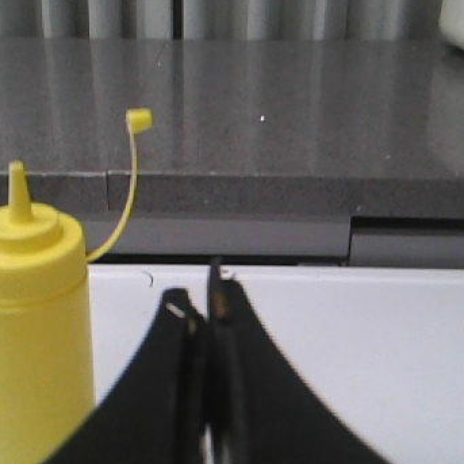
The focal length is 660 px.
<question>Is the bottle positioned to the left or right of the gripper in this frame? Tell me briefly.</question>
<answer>Left for the bottle.</answer>
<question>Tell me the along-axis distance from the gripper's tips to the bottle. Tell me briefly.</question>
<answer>Around 189 mm to go.</answer>
